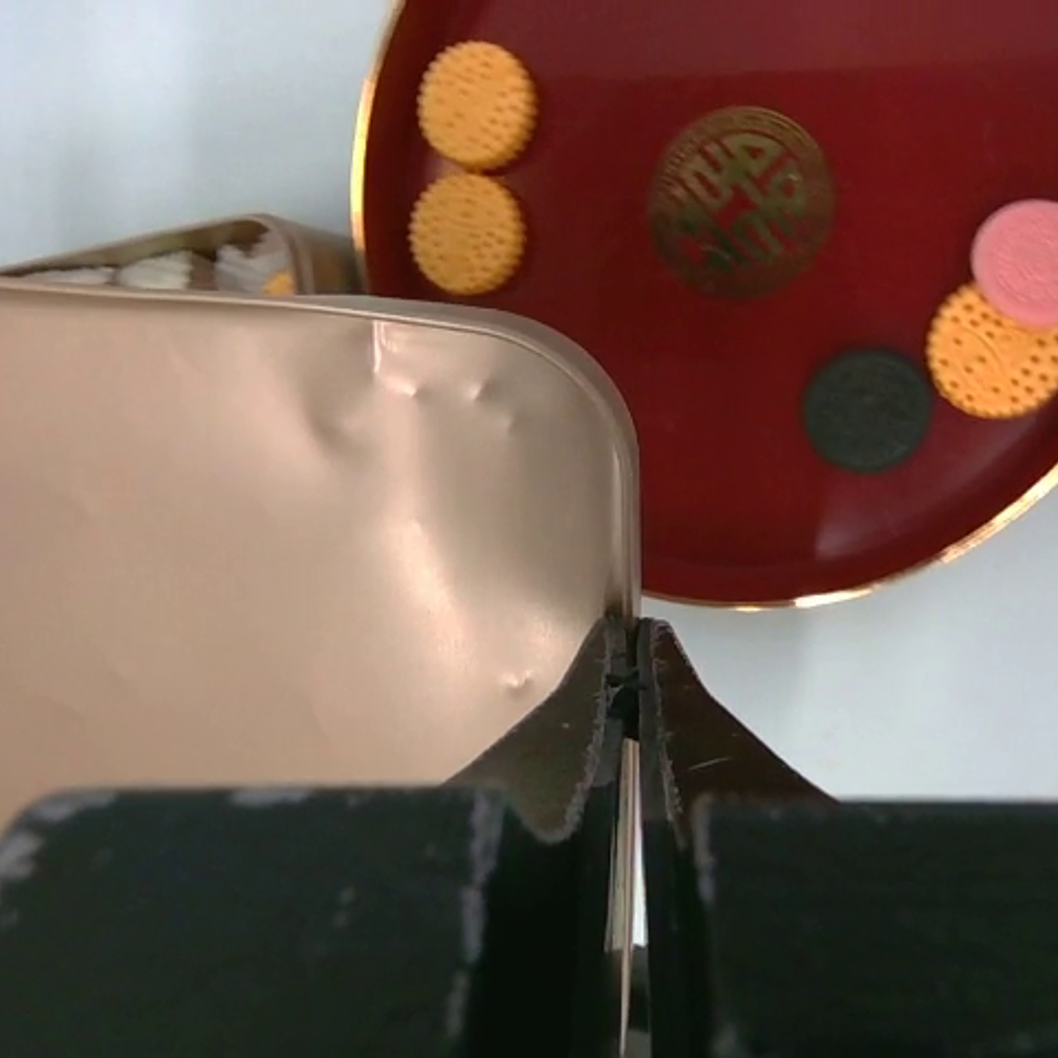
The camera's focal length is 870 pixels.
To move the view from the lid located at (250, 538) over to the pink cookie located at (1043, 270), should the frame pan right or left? right
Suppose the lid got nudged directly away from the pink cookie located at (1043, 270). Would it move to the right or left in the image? left
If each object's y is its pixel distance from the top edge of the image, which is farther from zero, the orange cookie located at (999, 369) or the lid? the lid
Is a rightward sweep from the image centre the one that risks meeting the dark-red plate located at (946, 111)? yes
